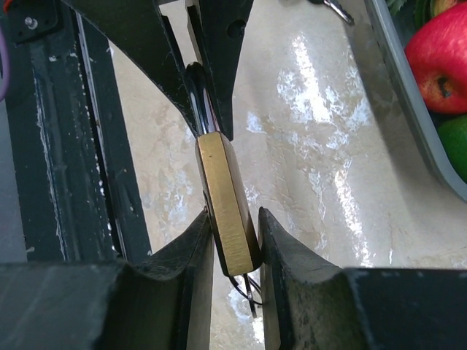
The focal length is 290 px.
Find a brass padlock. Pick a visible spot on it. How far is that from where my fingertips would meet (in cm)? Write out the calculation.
Where the fingertips would meet: pixel (236, 214), depth ≈ 14.9 cm
Brass padlock: pixel (236, 240), depth ≈ 9.9 cm
Ahead = object depth - fingertip depth = 9.9 - 14.9 = -5.0 cm
Right of the fingertips ≈ 0.0 cm
Down from the fingertips ≈ 0.3 cm
Straight-line distance = sqrt(ahead^2 + right^2 + down^2) = sqrt((-5.0)^2 + 0.0^2 + 0.3^2) = 5.0 cm
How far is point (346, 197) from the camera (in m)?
0.264
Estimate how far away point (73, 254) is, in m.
0.316
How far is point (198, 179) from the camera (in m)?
0.298
